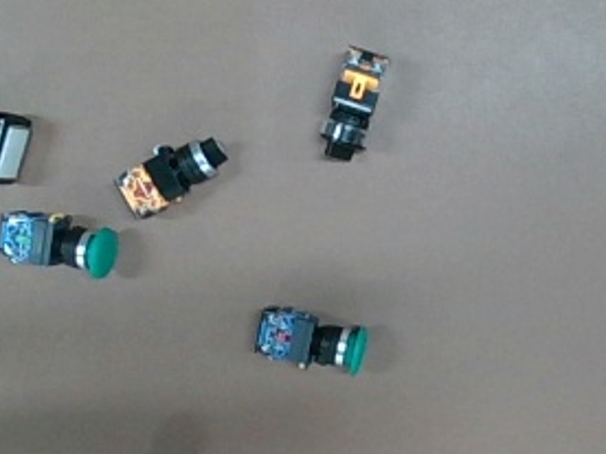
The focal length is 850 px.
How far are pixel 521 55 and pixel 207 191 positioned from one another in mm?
247

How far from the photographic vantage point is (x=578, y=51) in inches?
23.68

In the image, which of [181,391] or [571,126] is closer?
[571,126]

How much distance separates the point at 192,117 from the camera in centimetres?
64.1

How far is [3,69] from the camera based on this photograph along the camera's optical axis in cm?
65.5

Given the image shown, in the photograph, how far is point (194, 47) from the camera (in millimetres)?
636

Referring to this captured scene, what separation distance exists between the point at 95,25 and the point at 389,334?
0.31 meters

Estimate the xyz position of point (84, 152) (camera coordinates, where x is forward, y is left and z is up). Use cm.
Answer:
(65.4, 15.8, 5.3)

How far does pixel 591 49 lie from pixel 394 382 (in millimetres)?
283

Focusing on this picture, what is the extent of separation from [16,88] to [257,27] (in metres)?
0.18

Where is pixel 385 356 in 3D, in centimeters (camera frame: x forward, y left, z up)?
(63.9, -6.3, -9.9)

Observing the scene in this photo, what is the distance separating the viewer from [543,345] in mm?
623

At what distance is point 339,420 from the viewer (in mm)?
649

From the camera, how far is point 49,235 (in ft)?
2.08

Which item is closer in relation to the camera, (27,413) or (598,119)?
(598,119)

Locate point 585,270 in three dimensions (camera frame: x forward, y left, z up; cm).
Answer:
(61.5, -21.0, -3.2)

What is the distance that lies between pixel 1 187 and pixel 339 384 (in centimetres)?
29.2

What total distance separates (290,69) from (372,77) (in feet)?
0.23

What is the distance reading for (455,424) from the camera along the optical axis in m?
0.64

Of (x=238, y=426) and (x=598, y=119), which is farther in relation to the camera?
(x=238, y=426)

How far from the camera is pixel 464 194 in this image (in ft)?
2.04
